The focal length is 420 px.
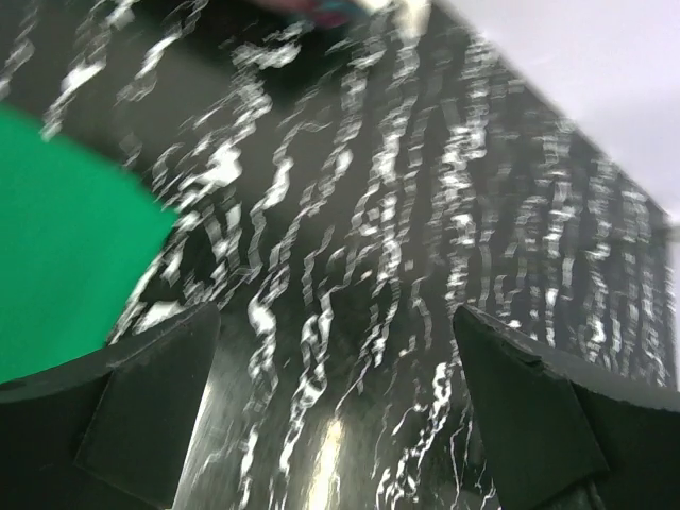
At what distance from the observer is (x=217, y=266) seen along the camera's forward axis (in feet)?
1.14

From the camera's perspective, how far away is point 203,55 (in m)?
0.38

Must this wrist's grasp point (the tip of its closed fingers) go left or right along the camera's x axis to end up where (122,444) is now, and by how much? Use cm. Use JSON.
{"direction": "left", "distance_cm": 4.4}

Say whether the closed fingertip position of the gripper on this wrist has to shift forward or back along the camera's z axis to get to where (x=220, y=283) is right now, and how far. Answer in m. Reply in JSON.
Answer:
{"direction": "forward", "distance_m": 0.196}

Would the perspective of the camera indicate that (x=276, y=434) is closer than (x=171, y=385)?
No

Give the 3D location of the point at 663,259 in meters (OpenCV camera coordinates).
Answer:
(0.647, 0.002, 0.823)

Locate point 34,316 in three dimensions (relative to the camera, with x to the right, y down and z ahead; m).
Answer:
(-0.194, 0.036, 0.259)

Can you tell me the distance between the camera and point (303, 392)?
1.195 feet

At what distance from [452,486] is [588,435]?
42.1 centimetres

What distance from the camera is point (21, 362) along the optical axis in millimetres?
251

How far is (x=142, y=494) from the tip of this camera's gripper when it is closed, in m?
0.08

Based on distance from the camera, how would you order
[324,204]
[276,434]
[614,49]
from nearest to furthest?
[276,434] < [324,204] < [614,49]

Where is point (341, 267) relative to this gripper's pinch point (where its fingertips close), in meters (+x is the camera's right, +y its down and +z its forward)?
(0.002, -0.011, 0.263)

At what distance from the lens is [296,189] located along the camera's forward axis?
15.87 inches

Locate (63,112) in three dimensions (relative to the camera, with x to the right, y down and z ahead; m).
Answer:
(-0.210, -0.111, 0.308)

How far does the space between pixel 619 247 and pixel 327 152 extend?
60.2 cm

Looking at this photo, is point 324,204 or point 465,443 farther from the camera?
point 465,443

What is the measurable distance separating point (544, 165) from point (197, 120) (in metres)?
0.54

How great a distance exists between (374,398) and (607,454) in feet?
1.16

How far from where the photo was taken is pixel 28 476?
64 mm

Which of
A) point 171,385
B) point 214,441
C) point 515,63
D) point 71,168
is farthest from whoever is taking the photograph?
point 515,63

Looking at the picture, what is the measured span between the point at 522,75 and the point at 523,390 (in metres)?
0.71

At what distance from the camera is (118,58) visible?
1.108 ft

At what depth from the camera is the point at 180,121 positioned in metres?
0.35

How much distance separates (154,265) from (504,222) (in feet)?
1.47

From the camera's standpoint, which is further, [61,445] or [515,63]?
[515,63]

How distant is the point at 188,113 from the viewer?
0.36 meters
